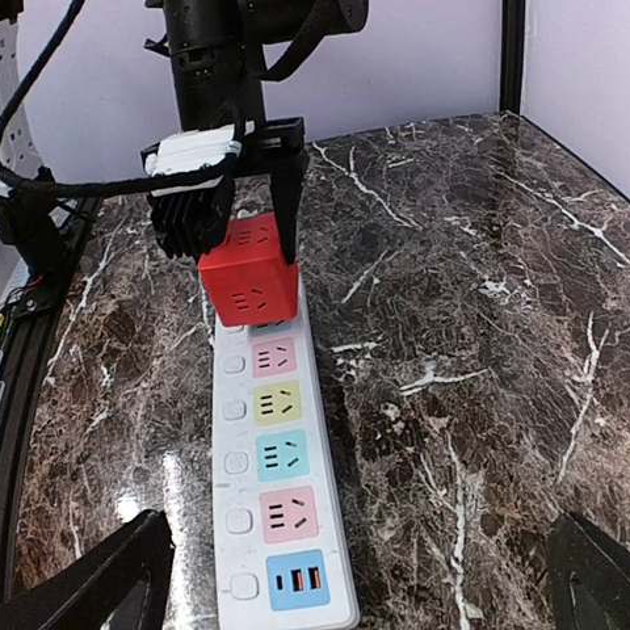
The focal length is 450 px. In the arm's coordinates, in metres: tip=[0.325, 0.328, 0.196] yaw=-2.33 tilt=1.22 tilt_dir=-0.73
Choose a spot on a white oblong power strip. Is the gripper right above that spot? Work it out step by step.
White oblong power strip: at (284, 571)
Spot straight below the gripper: (386, 619)
Offset right in the picture ≈ -0.057 m
Offset up in the picture ≈ 0.025 m
Picture right, in the arm's axes = (cos(yaw), sin(yaw)) = (cos(-2.33), sin(-2.33)) = (-0.688, -0.725)
Picture up, in the arm's axes = (-sin(yaw), cos(yaw)) = (0.725, -0.688)
Move = offset right · picture right + offset up · picture up = -0.057 · (-0.688, -0.725) + 0.025 · (0.725, -0.688) = (0.057, 0.024) m
New position = tip + move = (0.325, 0.328) + (0.057, 0.024) = (0.382, 0.352) m
Length of the move = √(0.057² + 0.024²) = 0.062 m
Lined up (within 0.02 m)? 0.062 ≥ 0.02, so no
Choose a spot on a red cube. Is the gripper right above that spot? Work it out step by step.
Red cube: at (248, 278)
Spot straight below the gripper: (386, 619)
Offset right in the picture ≈ -0.084 m
Offset up in the picture ≈ 0.199 m
Picture right, in the arm's axes = (cos(yaw), sin(yaw)) = (cos(-2.33), sin(-2.33)) = (-0.688, -0.725)
Picture up, in the arm's axes = (-sin(yaw), cos(yaw)) = (0.725, -0.688)
Move = offset right · picture right + offset up · picture up = -0.084 · (-0.688, -0.725) + 0.199 · (0.725, -0.688) = (0.202, -0.076) m
New position = tip + move = (0.325, 0.328) + (0.202, -0.076) = (0.527, 0.252) m
Length of the move = √(0.202² + (-0.076)²) = 0.216 m
Lined up (within 0.02 m)? 0.216 ≥ 0.02, so no
